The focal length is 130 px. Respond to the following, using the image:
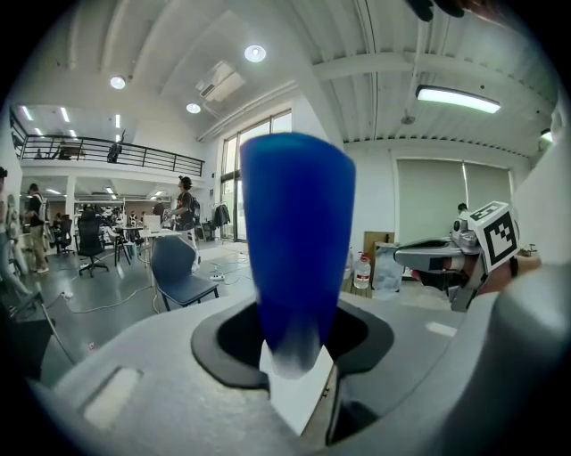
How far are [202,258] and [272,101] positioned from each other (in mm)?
4998

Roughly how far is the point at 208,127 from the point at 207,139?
566 mm

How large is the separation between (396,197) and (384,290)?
1.811 meters

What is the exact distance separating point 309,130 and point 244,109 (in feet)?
8.744

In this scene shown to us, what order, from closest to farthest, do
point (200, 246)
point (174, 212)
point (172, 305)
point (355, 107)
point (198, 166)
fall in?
point (172, 305)
point (355, 107)
point (174, 212)
point (200, 246)
point (198, 166)

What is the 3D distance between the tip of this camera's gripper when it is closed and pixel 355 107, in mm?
2430

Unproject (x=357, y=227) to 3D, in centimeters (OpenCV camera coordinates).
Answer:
(146.9, 4.4, 265.0)

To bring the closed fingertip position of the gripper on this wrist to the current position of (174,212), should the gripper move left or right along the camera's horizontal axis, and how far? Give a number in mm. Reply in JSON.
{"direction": "left", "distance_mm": 1986}

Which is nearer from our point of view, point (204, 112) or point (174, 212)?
point (174, 212)

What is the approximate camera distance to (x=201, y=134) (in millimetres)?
4807

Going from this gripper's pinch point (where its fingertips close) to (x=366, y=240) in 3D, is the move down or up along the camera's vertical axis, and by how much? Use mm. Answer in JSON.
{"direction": "down", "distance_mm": 265}

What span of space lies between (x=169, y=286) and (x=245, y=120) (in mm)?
5277

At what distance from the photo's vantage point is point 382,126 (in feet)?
5.687

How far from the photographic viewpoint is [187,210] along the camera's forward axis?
2009 mm

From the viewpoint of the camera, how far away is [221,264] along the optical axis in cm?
255.9

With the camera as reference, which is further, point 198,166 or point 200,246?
point 198,166

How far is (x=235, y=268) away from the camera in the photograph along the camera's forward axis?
2401 mm

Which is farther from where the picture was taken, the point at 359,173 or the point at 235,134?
the point at 235,134

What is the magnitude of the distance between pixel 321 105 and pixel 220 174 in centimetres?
494.4

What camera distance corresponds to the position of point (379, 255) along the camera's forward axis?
200.1cm

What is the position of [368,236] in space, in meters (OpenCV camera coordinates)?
(1.639, 0.225, 2.500)

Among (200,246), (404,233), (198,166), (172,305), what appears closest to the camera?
(172,305)

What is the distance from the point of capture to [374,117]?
155.0 cm

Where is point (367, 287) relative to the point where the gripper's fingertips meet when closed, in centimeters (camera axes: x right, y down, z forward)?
(135.7, 101.2, 188.5)

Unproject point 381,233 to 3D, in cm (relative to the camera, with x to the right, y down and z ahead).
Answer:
(185.6, 16.6, 234.8)

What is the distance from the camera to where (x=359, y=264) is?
2.063 m

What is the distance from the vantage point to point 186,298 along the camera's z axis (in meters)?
0.747
